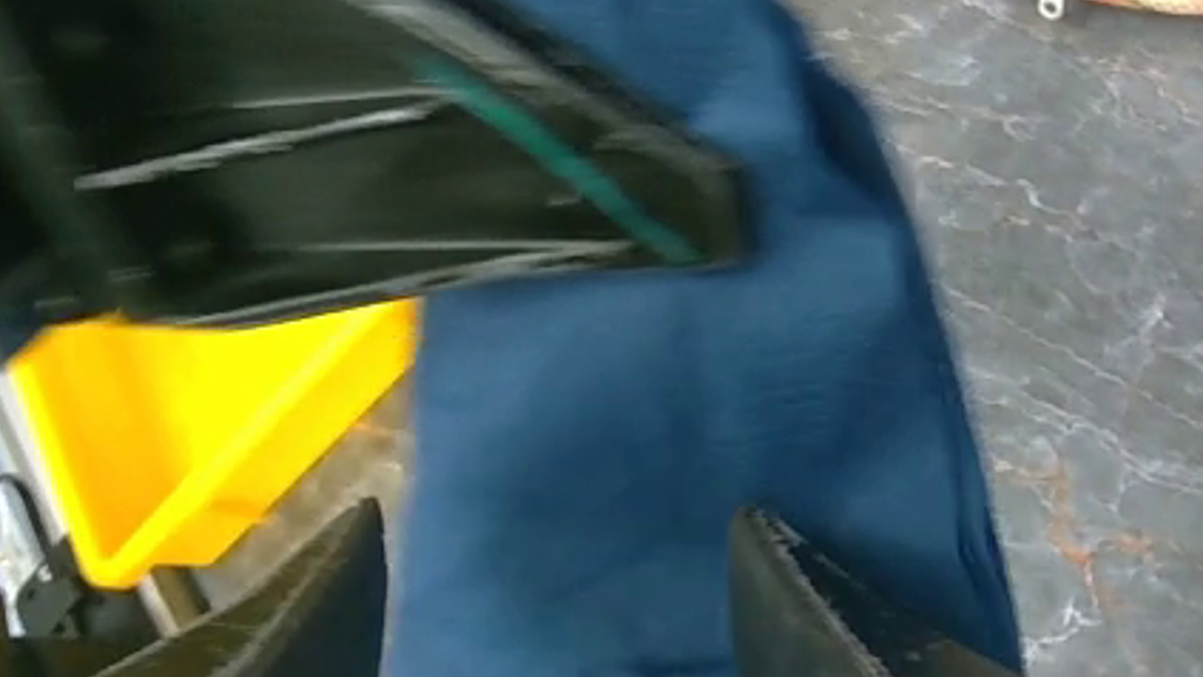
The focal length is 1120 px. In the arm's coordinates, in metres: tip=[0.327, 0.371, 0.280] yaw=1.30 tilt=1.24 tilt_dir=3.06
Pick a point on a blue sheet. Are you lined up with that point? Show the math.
Blue sheet: at (604, 422)
Where the gripper would land if lowered vertically: (572, 544)
Gap right in the picture ≈ 0.008 m
Gap up in the picture ≈ 0.015 m
Picture right, in the arm's axes = (cos(yaw), sin(yaw)) = (cos(1.30), sin(1.30)) = (0.267, 0.964)
Picture up, in the arm's axes = (-sin(yaw), cos(yaw)) = (-0.964, 0.267)
Move = gap right × picture right + gap up × picture up = 0.008 × (0.267, 0.964) + 0.015 × (-0.964, 0.267) = (-0.012, 0.012) m
New position = tip + move = (0.327, 0.371) + (-0.012, 0.012) = (0.315, 0.383) m
Distance to move = √((-0.012)² + 0.012²) = 0.017 m
Lined up (within 0.02 m)? 0.017 < 0.02, so yes
